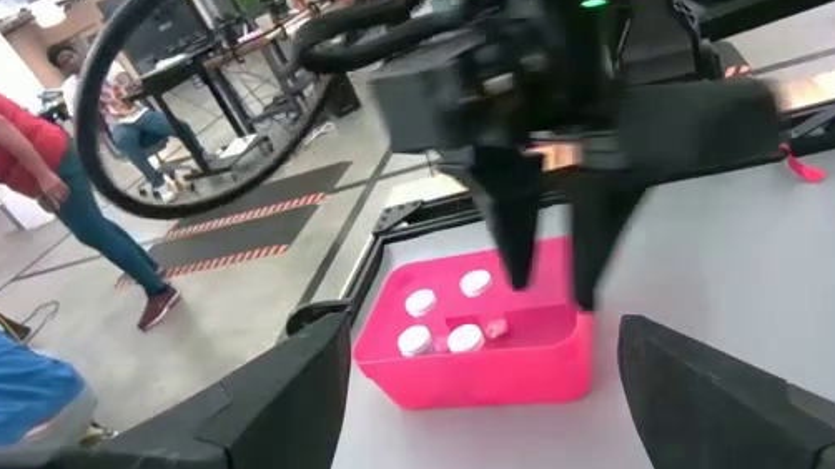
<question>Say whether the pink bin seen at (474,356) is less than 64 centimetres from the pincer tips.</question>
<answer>yes</answer>
